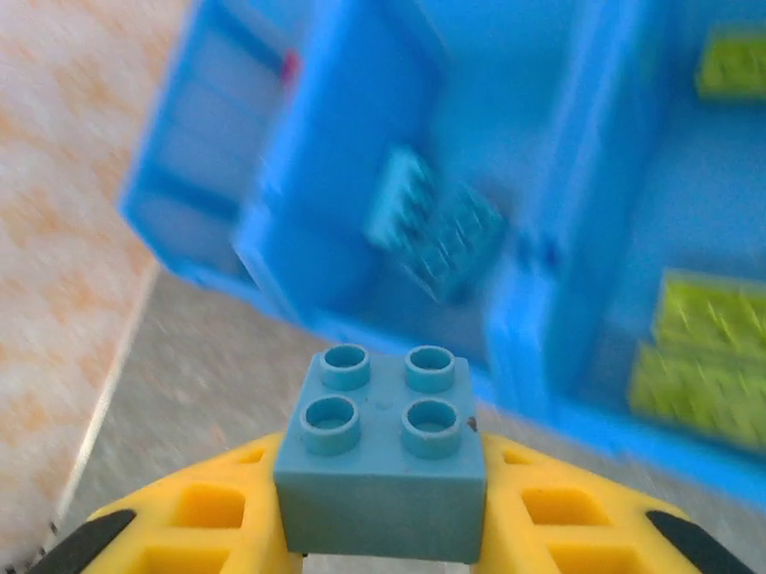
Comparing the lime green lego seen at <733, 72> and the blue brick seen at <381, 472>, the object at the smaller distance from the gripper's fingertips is the blue brick.
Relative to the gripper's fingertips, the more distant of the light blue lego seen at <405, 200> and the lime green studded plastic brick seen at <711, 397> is the light blue lego.
